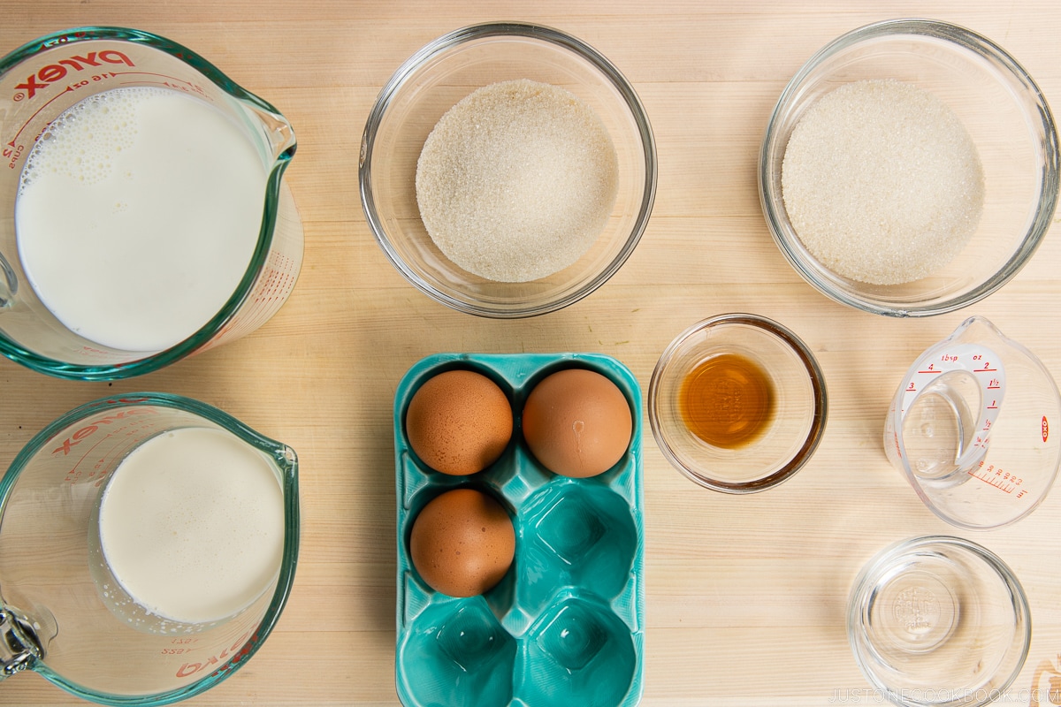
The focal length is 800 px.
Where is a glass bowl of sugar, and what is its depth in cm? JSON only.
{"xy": [507, 170], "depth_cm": 33.8}
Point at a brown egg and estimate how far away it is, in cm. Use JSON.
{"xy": [462, 543], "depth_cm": 30.4}
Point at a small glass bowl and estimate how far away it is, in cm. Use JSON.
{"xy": [449, 87], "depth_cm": 36.2}
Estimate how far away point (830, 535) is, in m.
0.364
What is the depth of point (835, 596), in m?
0.365
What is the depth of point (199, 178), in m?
0.298
